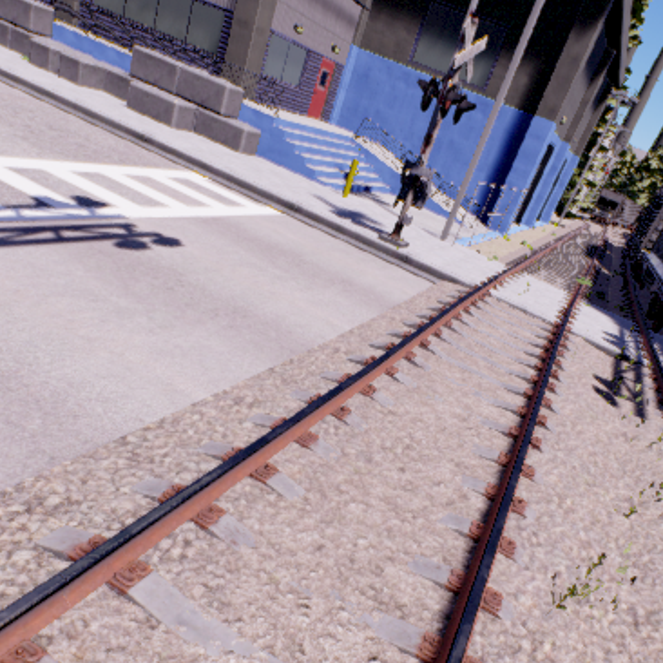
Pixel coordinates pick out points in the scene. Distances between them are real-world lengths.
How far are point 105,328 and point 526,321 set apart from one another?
370 inches

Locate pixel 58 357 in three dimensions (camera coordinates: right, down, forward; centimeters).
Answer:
(-264, 30, 589)

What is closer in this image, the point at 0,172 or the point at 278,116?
the point at 0,172

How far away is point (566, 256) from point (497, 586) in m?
26.4

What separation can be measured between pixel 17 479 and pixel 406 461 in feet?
11.2

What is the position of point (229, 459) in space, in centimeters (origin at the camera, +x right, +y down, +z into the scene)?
(-78, 101, 447)

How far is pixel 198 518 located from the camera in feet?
13.2

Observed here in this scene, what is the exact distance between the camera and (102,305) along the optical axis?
728 centimetres

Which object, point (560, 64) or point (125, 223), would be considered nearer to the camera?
point (125, 223)

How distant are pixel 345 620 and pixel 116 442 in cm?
242

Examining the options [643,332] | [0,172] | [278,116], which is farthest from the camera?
[278,116]

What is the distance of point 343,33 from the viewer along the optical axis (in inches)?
1108

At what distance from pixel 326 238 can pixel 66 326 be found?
356 inches

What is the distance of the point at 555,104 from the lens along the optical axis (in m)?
25.7

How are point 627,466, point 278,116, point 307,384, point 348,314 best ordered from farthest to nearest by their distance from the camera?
point 278,116 → point 348,314 → point 627,466 → point 307,384

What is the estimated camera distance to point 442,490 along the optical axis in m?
5.48

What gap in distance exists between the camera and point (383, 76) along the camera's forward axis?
29.2 metres

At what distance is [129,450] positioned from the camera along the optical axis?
477 cm

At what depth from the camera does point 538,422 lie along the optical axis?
7.74 meters

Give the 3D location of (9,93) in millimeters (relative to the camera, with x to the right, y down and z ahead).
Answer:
(-8743, -6346, 17739)

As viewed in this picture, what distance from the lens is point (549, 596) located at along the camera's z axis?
4466mm

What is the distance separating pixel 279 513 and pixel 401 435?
2202 millimetres

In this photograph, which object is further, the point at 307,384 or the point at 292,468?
the point at 307,384
